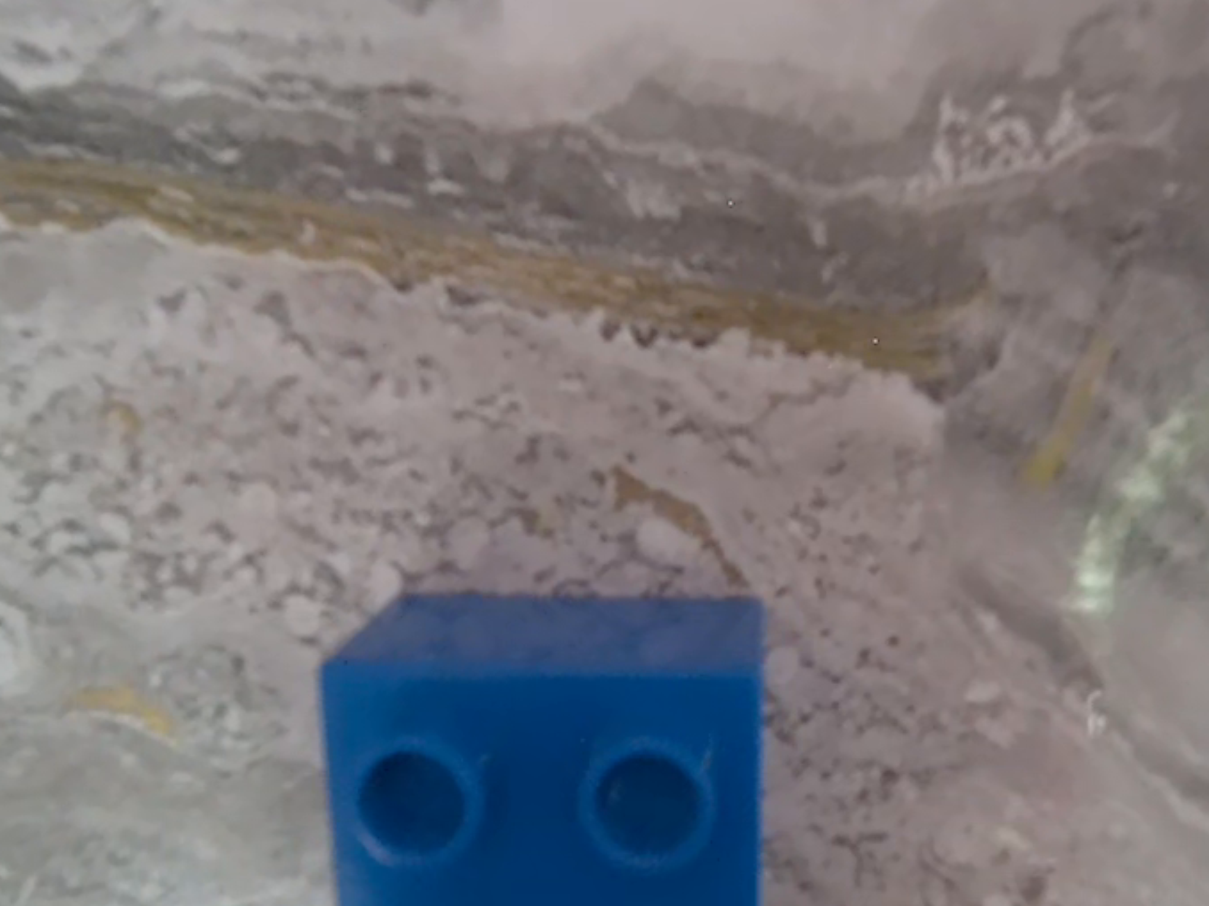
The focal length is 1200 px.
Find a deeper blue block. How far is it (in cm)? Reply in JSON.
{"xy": [543, 737], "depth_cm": 8.6}
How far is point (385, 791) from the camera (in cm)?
8.7
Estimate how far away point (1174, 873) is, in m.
0.109
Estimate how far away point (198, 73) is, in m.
0.093
